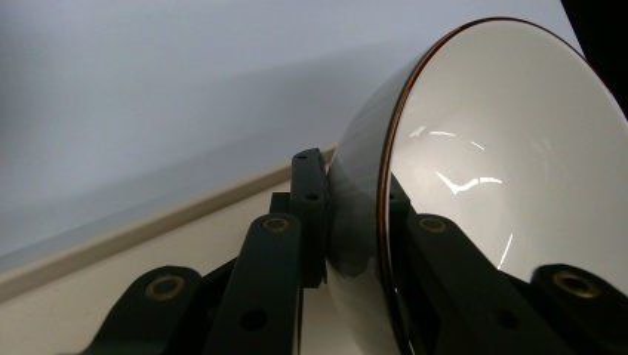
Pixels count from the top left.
Q1. Tell me the distance from the viewpoint to point x=231, y=36. Answer in cm. Digits only.
A1. 14.4

Q2. How far from the camera would you say point x=453, y=141 is? Answer in cm. Digits only.
A2. 16.1

Q3. What distance separates point x=455, y=48 from the camera? Answer in cm. Digits only.
A3. 11.1

Q4. the camera and point x=116, y=68 less than 6 cm apart? Return a boolean.
A4. false

Q5. I want to know how far point x=445, y=110 is from the camera. Answer in cm. Digits only.
A5. 14.8

Q6. Give the depth of point x=22, y=101 relative to the camera. Answer in cm. Digits only.
A6. 11.0

